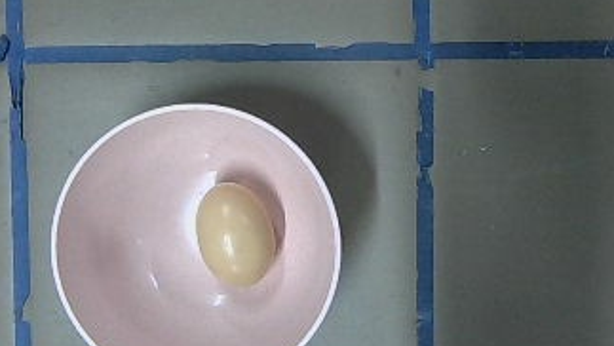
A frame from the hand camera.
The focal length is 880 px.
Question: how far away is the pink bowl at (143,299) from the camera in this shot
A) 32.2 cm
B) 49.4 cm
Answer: B

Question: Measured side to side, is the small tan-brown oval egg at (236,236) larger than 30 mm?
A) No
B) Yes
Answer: B

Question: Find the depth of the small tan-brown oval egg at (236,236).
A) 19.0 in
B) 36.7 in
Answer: A

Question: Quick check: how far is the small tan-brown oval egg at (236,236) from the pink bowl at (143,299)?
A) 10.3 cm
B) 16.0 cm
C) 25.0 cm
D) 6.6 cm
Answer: D

